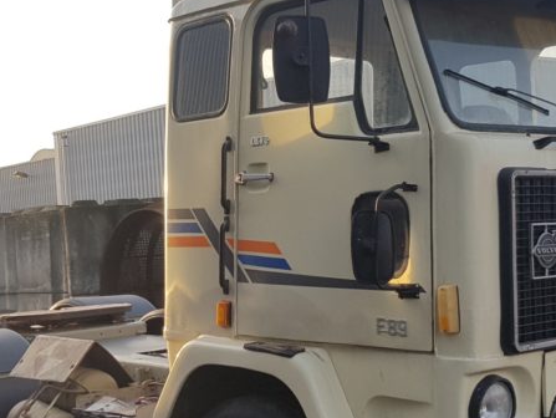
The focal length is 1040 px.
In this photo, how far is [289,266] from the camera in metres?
4.67

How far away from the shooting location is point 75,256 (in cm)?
1481

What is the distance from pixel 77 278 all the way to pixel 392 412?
10946 millimetres

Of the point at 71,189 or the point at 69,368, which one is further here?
the point at 71,189

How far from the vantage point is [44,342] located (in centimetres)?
672

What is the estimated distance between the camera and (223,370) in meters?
4.97

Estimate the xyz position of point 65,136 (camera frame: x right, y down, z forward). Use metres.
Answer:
(-8.01, -2.74, 39.70)

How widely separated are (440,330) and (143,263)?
7540mm

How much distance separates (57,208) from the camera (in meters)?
15.1

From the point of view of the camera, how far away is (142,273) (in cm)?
1126

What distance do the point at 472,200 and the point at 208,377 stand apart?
1728 mm

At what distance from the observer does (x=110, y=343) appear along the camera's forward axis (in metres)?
6.89

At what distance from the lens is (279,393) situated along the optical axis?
15.5 ft

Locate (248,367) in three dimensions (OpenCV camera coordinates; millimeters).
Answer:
(-132, 703, 4617)

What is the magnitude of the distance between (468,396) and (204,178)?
6.16 feet

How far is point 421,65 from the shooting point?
4.22 metres

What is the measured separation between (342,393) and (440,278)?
0.73 meters

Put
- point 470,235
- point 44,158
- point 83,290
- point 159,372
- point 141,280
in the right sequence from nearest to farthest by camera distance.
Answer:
point 470,235, point 159,372, point 141,280, point 83,290, point 44,158

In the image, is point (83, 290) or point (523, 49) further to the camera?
point (83, 290)

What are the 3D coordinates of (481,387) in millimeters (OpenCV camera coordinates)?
(793, 693, 4024)

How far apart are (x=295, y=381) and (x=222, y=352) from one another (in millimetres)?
496

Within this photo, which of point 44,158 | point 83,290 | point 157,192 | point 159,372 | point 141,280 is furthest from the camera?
point 44,158

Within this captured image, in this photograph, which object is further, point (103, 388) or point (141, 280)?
point (141, 280)
